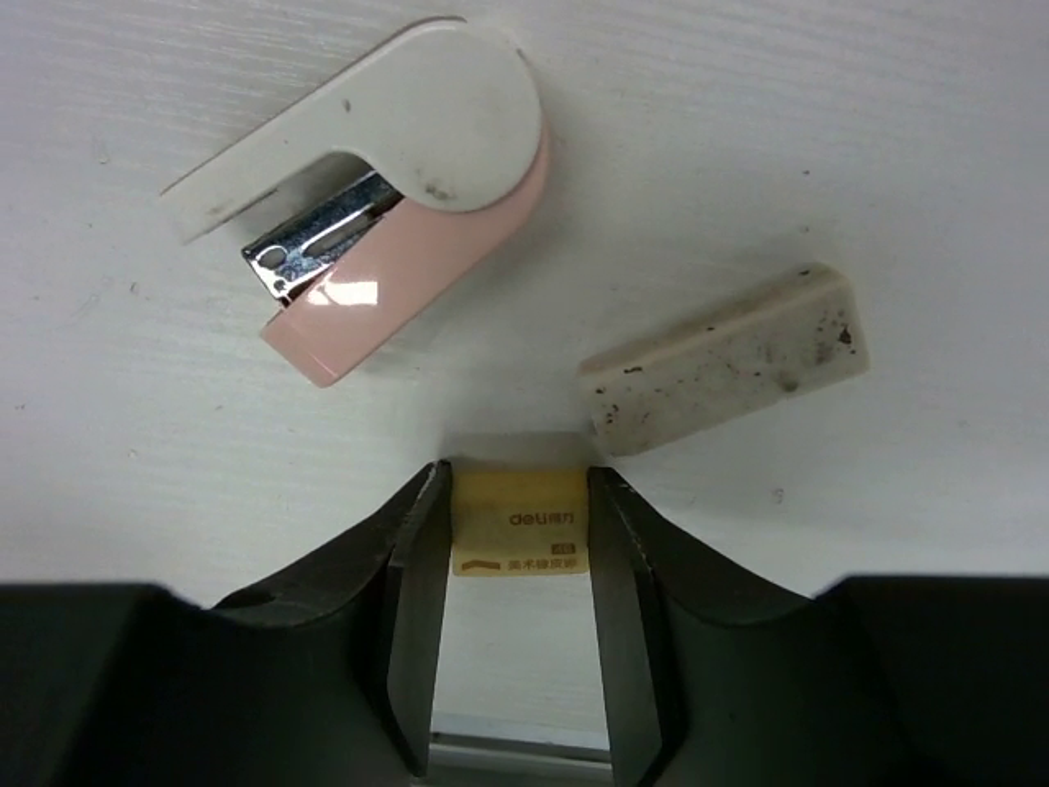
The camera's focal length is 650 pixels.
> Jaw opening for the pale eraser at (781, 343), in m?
~0.021 m
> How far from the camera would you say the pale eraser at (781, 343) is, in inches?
~4.8 in
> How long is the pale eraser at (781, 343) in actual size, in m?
~0.052 m
